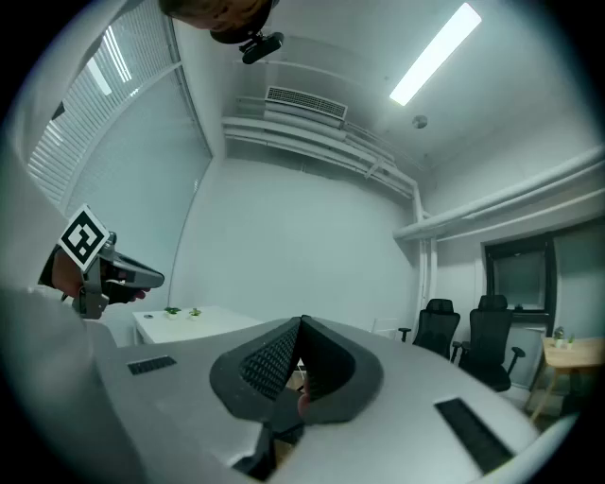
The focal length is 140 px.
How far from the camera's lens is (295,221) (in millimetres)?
1768

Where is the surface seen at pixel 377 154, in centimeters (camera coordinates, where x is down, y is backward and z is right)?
(-126.4, -163.8, 102.1)

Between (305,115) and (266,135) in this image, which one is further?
(266,135)

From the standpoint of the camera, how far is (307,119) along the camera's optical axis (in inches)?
52.47

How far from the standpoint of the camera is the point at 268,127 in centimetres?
134.0

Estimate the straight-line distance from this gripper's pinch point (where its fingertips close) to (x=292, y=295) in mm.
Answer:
1589

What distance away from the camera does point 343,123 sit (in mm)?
1482

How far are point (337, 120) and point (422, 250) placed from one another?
213.6 cm

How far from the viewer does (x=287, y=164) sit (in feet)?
6.236

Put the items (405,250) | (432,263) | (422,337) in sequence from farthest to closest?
1. (405,250)
2. (432,263)
3. (422,337)

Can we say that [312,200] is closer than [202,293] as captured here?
No

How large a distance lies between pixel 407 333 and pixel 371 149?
9.221ft

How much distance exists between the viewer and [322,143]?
150.4 centimetres

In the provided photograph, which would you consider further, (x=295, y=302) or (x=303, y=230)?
(x=303, y=230)

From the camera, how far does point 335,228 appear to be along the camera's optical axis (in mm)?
1877

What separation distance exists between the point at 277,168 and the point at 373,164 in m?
1.342

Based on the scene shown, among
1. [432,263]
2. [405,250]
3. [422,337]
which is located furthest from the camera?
[405,250]

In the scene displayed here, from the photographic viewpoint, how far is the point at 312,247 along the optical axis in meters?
1.758

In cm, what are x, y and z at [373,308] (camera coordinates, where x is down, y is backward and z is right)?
(89.0, -180.0, 99.2)

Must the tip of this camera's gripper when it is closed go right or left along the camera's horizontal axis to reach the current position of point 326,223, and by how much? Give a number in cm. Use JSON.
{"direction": "right", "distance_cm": 31.1}

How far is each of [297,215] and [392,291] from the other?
1823mm

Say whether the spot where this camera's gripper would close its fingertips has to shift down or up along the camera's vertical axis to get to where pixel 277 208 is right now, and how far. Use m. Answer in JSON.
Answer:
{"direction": "up", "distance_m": 0.527}

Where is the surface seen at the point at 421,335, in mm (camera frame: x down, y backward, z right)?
(1089, -1265, 1430)

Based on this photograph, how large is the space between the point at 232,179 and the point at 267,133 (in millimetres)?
738

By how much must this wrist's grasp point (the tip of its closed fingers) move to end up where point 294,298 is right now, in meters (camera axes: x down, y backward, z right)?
(0.560, -1.495, -0.102)

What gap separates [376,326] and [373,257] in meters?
0.972

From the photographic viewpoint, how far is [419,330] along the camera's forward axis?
1.323 metres
